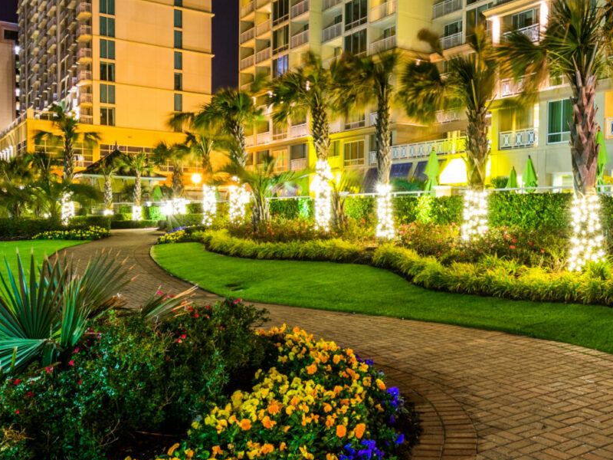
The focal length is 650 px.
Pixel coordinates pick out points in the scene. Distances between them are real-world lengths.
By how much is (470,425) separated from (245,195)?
82.2ft

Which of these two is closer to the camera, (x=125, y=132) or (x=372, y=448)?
(x=372, y=448)

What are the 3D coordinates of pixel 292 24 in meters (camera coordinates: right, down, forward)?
(-0.68, -16.36, 53.48)

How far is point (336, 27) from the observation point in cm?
4905

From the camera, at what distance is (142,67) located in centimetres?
8203

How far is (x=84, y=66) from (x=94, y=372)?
8093cm

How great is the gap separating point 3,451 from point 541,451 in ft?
11.3

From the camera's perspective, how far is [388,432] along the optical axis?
15.1 ft

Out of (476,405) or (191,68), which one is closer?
(476,405)

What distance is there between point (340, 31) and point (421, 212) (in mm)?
30900

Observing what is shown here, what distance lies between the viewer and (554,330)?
28.1ft

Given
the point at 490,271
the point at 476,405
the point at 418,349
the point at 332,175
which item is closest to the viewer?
the point at 476,405

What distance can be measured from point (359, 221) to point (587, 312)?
592 inches

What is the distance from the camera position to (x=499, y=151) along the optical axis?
33.7 meters

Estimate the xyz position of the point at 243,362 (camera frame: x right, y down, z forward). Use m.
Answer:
(-0.48, 1.13, 5.73)

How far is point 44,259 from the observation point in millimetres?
5662

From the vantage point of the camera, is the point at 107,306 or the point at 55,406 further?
the point at 107,306

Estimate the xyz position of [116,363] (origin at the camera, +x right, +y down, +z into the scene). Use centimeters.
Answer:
(-120, 89, 468)

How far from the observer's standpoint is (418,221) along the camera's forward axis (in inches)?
810

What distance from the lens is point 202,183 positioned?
45.6 meters

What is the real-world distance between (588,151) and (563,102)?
18739 millimetres

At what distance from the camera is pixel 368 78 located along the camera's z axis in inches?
959

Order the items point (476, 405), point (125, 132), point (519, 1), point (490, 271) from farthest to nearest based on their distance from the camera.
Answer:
point (125, 132) > point (519, 1) > point (490, 271) > point (476, 405)
